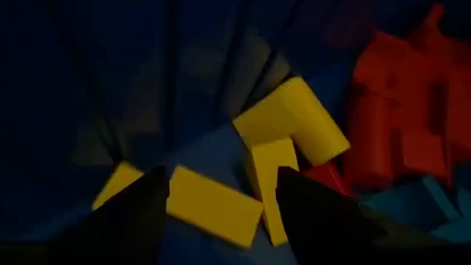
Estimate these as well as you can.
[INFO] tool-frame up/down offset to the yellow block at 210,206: down by 0.05 meters
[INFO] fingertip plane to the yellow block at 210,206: 0.06 meters
